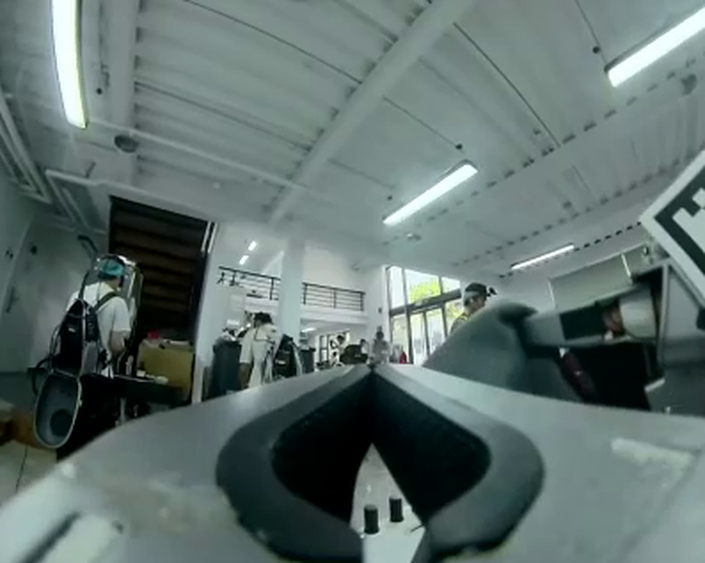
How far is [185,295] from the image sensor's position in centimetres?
374.0

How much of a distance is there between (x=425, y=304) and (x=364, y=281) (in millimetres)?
1351

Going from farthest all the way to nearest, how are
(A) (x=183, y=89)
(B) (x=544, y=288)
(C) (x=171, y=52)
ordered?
(B) (x=544, y=288) → (A) (x=183, y=89) → (C) (x=171, y=52)

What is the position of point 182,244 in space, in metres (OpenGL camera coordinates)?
(-2.339, 0.437, -3.337)

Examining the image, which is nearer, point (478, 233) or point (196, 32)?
point (196, 32)

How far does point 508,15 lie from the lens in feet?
3.19

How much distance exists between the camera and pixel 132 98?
1.48 m

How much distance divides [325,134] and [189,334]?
3.06m

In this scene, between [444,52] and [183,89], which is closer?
[444,52]

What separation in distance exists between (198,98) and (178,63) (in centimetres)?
32.6

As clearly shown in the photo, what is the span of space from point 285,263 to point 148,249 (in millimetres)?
1937

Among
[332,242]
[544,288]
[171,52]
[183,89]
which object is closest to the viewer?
[171,52]

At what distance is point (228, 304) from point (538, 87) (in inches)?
167.13

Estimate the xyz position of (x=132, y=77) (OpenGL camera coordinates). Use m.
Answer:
(-1.669, 1.404, -1.302)

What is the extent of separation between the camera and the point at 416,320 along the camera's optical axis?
541.2 centimetres

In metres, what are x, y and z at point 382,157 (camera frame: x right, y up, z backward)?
(0.281, 1.161, -2.319)

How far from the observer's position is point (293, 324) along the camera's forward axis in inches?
122.93

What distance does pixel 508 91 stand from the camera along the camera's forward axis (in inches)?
59.63

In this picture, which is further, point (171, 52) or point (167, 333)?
point (167, 333)

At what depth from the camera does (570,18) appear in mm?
877

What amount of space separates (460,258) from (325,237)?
2.66 m

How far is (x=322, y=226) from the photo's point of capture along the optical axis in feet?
11.85

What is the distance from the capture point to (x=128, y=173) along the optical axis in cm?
217.5
